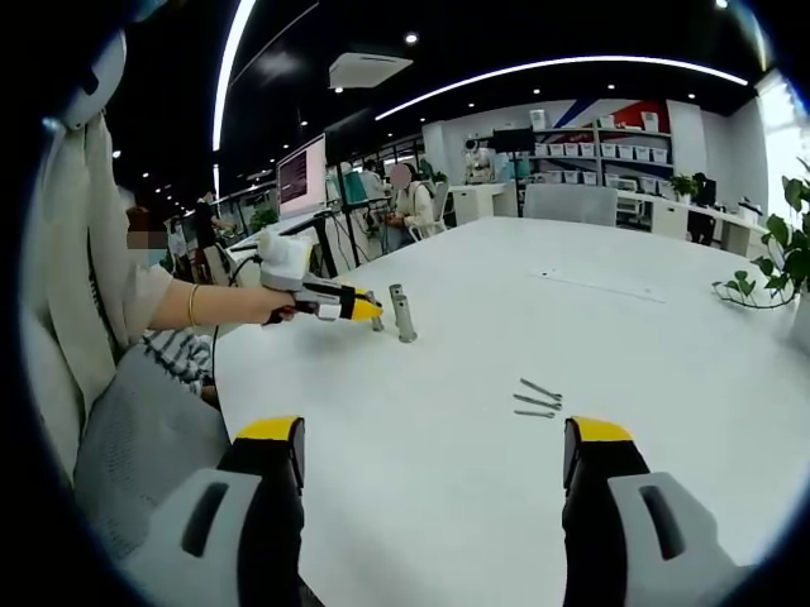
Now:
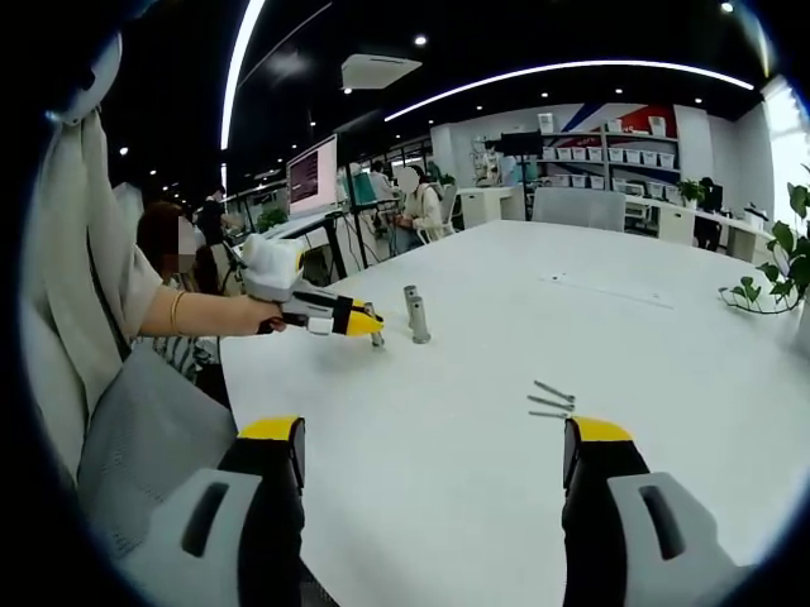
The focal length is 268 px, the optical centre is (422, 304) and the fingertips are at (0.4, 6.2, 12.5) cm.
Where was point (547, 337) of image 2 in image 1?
[535, 333]
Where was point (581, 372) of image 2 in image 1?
[570, 369]
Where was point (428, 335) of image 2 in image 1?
[414, 334]
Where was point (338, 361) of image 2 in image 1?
[330, 358]
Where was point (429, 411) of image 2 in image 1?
[417, 409]
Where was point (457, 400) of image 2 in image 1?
[444, 398]
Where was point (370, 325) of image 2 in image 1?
[371, 311]
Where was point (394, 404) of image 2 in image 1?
[383, 401]
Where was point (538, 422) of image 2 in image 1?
[525, 421]
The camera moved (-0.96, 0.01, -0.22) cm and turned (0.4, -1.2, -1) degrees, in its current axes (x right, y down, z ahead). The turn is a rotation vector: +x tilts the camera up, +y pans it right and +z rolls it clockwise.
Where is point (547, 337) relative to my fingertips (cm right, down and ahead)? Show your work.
Same point in image 1: (535, 333)
Lens distortion: small
Without the rotation = (535, 333) rotated by (-0.4, 1.2, 1) degrees = (541, 337)
Disparity in x = 541 - 547 = -6 px, too small to triangulate
Estimated depth ≈ 33.6 cm
Right of the camera ≈ 17.1 cm
Down from the camera ≈ 4.5 cm
Offset = (right, down, depth) - fingertips = (17.1, 4.5, 33.6) - (0.4, 6.2, 12.5) = (16.7, -1.7, 21.1) cm
Between the fingers? no
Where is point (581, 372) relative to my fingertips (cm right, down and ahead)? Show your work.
Same point in image 1: (570, 369)
Lens distortion: too large to triangulate
Estimated depth ≈ 26.2 cm
Right of the camera ≈ 18.3 cm
Down from the camera ≈ 7.9 cm
Offset = (right, down, depth) - fingertips = (18.3, 7.9, 26.2) - (0.4, 6.2, 12.5) = (17.9, 1.7, 13.7) cm
Between the fingers? no
